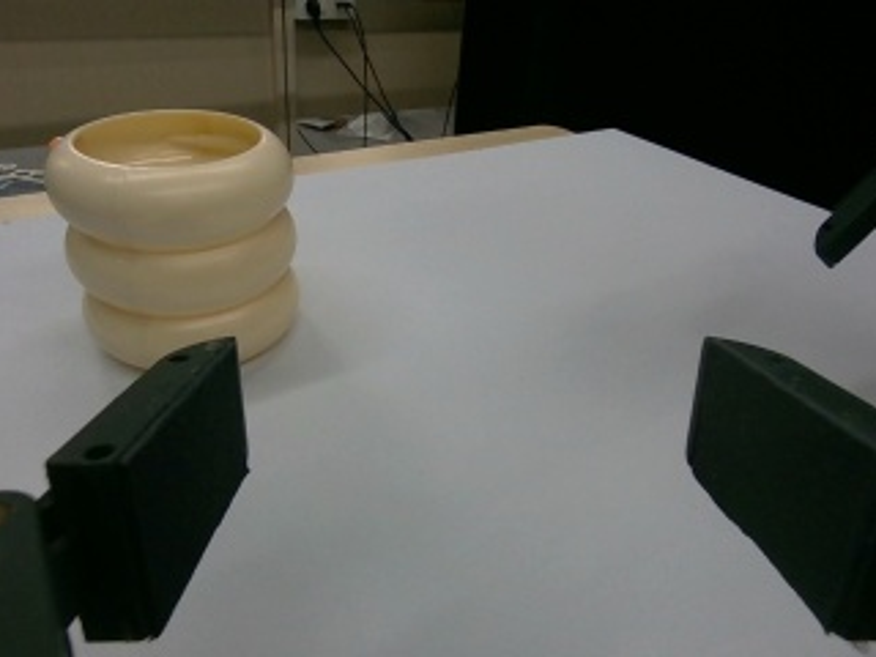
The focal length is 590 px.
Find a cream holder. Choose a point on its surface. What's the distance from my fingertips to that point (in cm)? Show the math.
Where the fingertips would meet: pixel (475, 362), depth ≈ 11.2 cm
Cream holder: pixel (168, 179), depth ≈ 22.4 cm
Forward = object depth − fingertip depth = 22.4 − 11.2 = 11.2 cm
Right of the fingertips ≈ -10.6 cm
Down from the fingertips ≈ -6.3 cm
Distance = √(forward² + right² + down²) = √(11.2² + (-10.6)² + (-6.3)²) = 16.7 cm
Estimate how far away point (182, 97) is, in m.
1.526
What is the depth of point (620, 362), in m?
0.313
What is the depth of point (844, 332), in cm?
35.7
